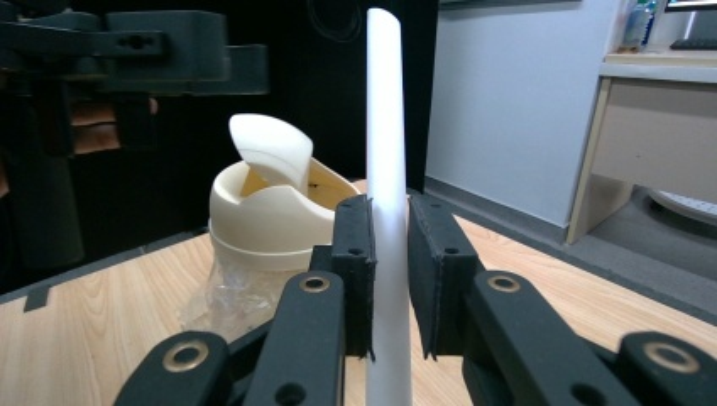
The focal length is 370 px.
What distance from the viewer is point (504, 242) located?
49.4cm

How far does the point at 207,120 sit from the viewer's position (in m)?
1.397

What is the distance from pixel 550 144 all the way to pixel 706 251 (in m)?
0.708

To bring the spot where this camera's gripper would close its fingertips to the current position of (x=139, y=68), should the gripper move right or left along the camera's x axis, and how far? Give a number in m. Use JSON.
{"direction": "left", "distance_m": 0.090}

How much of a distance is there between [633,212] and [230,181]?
1.949m

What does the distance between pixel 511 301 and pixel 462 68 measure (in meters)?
1.722

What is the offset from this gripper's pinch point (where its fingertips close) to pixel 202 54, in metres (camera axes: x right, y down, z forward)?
(-0.065, -0.060, 0.021)

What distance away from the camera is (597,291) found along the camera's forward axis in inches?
15.76

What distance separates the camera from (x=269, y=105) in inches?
58.47

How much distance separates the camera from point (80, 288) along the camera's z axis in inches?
17.97

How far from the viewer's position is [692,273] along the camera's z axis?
1285 mm

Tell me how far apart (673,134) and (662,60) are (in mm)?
227

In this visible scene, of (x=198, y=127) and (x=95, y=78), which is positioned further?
(x=198, y=127)

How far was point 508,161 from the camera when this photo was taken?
5.205 ft

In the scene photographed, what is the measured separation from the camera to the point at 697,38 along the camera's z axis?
5.241ft

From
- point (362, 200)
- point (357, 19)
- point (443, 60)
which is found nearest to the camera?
point (362, 200)

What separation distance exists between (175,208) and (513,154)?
4.623ft

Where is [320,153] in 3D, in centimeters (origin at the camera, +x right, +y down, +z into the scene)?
(-17.3, -22.9, 170.6)

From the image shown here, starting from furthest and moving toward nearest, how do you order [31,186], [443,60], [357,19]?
[443,60]
[357,19]
[31,186]

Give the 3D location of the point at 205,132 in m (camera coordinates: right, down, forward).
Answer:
(-0.587, -0.269, 1.412)

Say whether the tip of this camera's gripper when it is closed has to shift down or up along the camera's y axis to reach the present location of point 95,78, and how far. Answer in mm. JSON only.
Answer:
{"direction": "up", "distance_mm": 53}

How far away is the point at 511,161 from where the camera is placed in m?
1.577

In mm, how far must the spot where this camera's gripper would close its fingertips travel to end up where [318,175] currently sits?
258

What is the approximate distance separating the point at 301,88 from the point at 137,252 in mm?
922

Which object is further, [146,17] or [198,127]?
[198,127]

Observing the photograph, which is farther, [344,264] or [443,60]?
[443,60]

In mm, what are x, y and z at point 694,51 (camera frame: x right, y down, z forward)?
(1038, -466, 1130)
